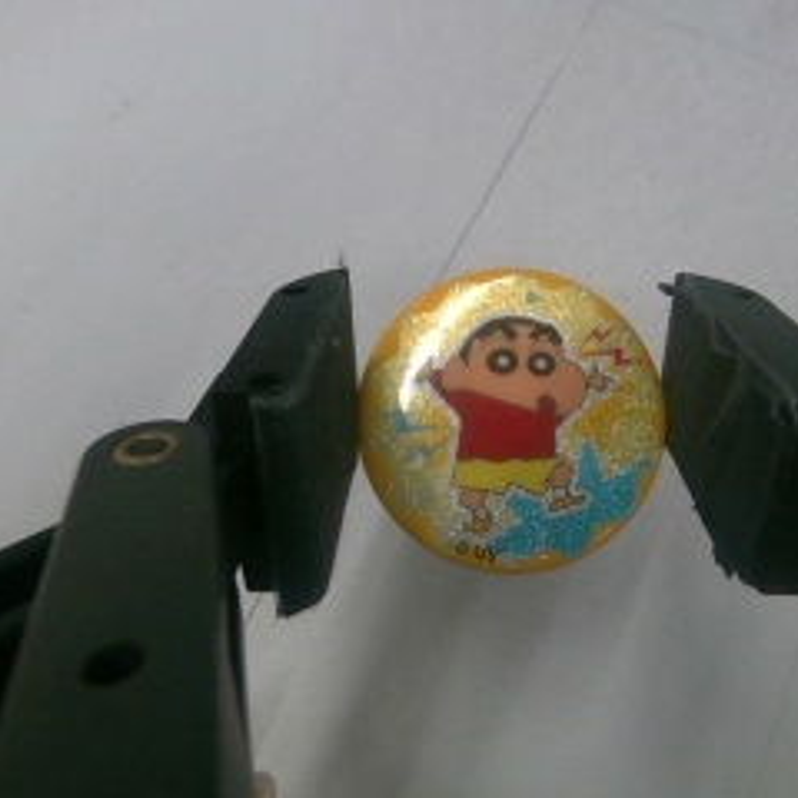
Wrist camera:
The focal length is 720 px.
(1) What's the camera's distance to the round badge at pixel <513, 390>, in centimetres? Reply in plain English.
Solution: The round badge at pixel <513, 390> sits 9 cm from the camera.
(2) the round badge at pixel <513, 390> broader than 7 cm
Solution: No
